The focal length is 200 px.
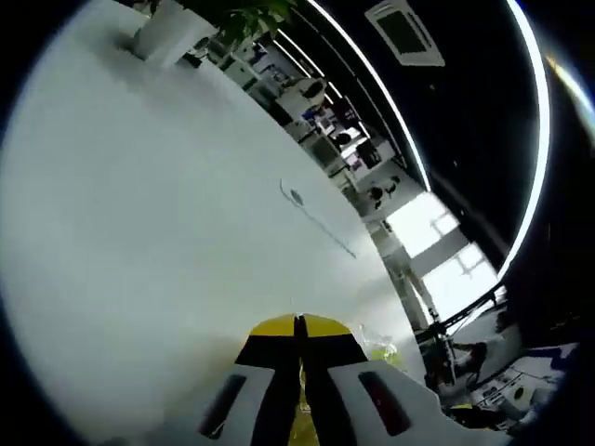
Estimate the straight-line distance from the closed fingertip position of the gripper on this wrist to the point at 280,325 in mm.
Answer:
36

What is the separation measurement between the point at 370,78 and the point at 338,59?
1.180 metres

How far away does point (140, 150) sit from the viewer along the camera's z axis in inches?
5.33

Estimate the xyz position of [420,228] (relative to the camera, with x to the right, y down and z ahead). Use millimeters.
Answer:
(3326, 139, 4764)

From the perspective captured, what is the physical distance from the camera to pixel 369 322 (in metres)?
0.344

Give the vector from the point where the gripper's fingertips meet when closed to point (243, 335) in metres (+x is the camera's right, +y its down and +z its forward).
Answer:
(-0.043, 0.038, 0.008)

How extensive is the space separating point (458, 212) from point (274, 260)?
5.646 m

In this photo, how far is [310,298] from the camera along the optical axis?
241 mm

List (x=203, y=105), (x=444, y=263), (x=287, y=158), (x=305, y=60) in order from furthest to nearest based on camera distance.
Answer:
(x=305, y=60) → (x=444, y=263) → (x=287, y=158) → (x=203, y=105)

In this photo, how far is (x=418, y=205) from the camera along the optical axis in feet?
16.764

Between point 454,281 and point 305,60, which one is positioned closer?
point 454,281

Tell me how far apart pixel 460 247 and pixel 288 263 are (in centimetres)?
537.1

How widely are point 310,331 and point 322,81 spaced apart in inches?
109.81

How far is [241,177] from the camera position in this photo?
0.278 meters

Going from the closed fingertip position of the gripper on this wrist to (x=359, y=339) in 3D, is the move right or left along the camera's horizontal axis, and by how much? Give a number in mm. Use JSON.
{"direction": "right", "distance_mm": 97}

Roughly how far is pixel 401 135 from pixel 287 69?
391.9 cm

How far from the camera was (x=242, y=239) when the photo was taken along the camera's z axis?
0.203 metres

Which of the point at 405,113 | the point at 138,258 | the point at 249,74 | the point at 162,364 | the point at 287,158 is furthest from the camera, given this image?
the point at 405,113

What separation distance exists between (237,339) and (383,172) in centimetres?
719.9

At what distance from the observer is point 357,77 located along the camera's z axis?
4.127 metres

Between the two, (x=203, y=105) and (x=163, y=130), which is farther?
(x=203, y=105)

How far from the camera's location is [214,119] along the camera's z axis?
309mm

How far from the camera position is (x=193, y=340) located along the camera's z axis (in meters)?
0.098

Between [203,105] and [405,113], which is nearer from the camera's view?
[203,105]

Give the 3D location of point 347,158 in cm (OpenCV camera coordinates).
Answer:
(89.7, -125.7, 362.1)

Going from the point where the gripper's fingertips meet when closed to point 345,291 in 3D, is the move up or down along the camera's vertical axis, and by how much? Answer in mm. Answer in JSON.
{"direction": "down", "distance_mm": 75}

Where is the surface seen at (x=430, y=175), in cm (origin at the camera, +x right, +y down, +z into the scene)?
(357.7, -132.2, 446.4)
